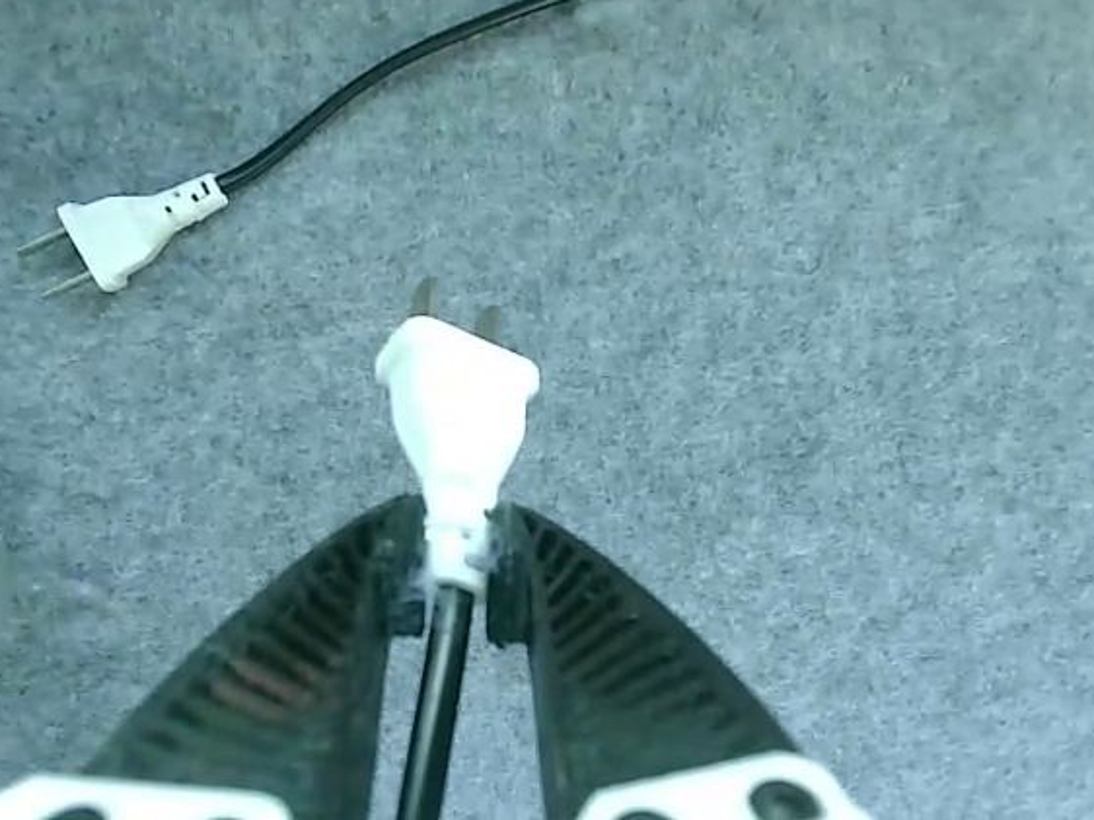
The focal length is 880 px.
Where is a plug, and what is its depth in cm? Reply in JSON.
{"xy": [117, 234], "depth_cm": 21.9}
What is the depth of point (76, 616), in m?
0.242
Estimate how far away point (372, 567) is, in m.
0.112
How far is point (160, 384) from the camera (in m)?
0.236
